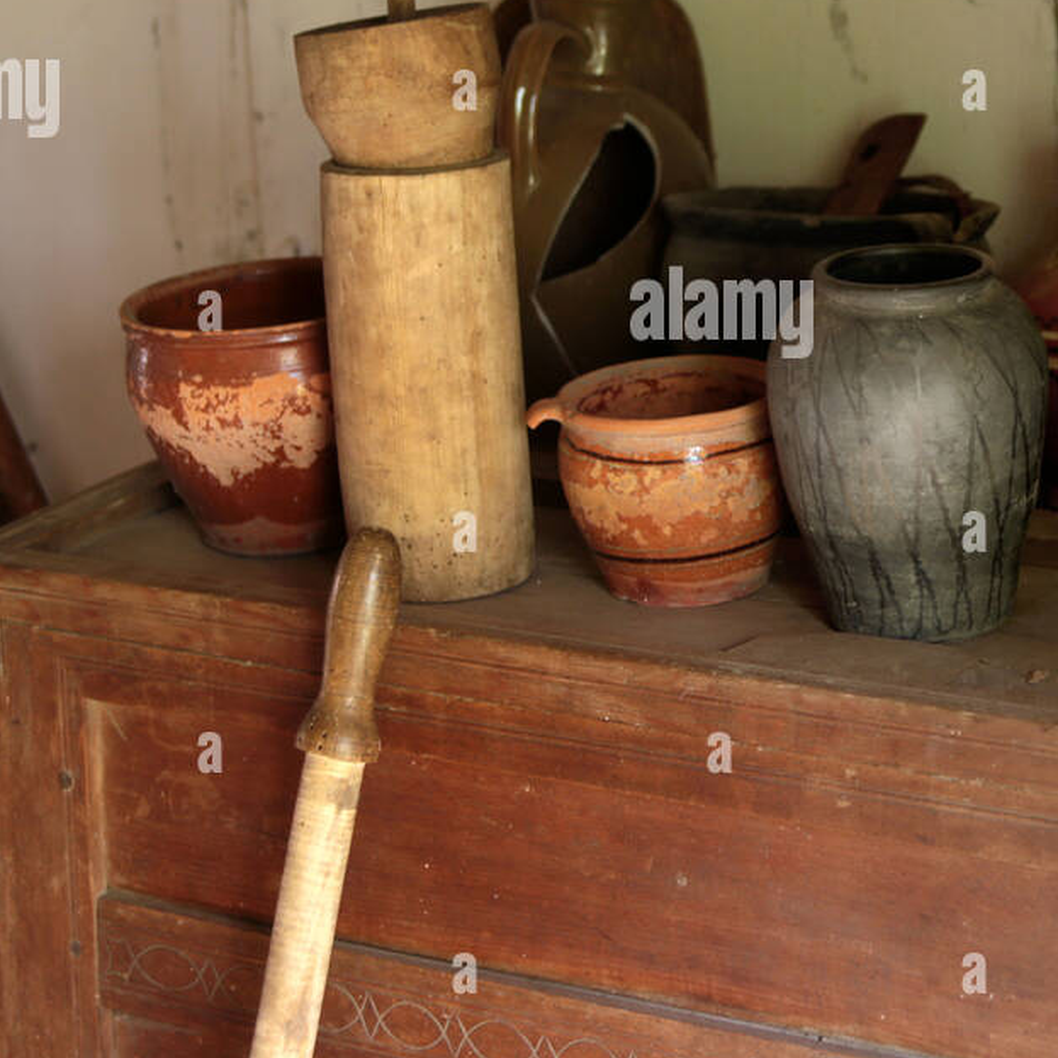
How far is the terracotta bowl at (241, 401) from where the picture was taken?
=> Roughly 2.26m
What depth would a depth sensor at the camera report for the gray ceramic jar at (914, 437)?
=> Roughly 2.04m
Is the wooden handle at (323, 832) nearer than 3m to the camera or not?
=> Yes
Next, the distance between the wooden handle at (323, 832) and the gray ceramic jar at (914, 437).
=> Roughly 0.44m
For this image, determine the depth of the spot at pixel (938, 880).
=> Roughly 2.03m
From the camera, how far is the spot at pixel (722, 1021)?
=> Roughly 2.11m
